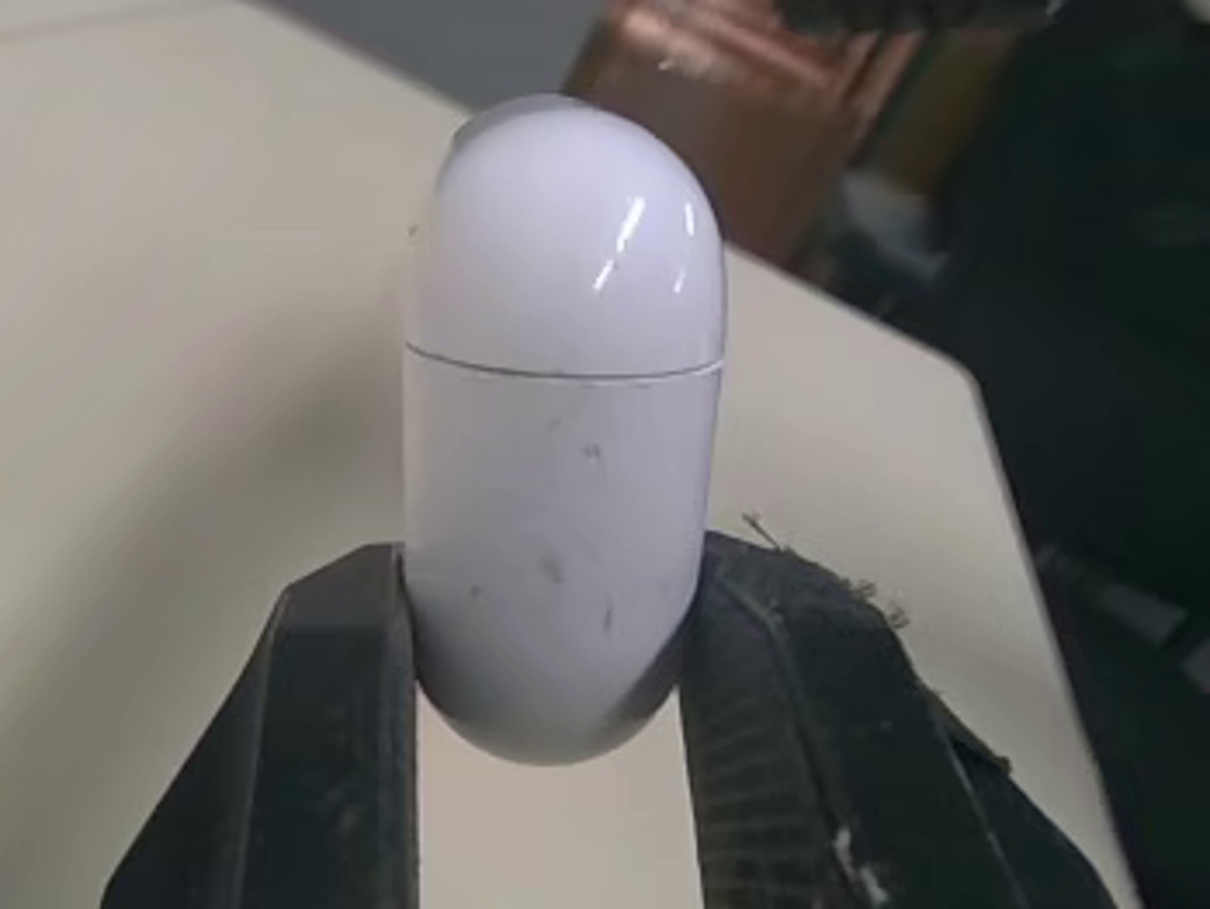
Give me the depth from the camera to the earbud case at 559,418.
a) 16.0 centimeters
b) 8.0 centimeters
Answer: b) 8.0 centimeters
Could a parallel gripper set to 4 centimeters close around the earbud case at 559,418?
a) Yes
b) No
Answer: a) Yes
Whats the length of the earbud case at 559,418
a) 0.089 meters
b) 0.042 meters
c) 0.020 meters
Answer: b) 0.042 meters
